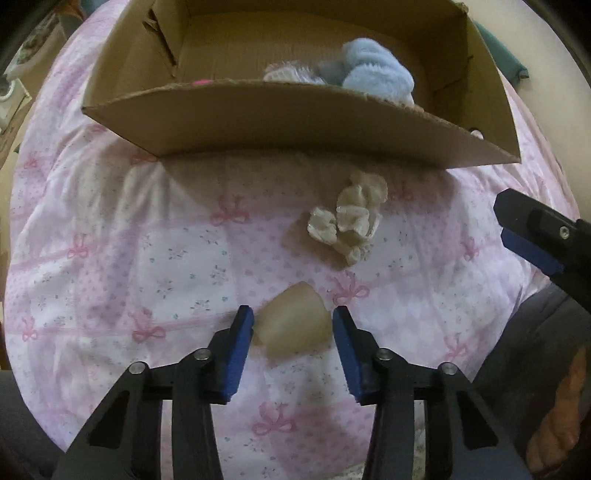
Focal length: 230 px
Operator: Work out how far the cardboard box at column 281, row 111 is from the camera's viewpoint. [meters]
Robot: 0.091
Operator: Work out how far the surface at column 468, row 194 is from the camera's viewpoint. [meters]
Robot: 0.175
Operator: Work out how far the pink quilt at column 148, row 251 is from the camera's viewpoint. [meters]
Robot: 0.120
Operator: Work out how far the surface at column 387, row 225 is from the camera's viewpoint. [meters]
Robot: 0.154
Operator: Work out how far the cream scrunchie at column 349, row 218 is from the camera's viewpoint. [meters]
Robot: 0.124
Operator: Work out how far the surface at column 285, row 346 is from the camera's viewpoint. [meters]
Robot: 0.116
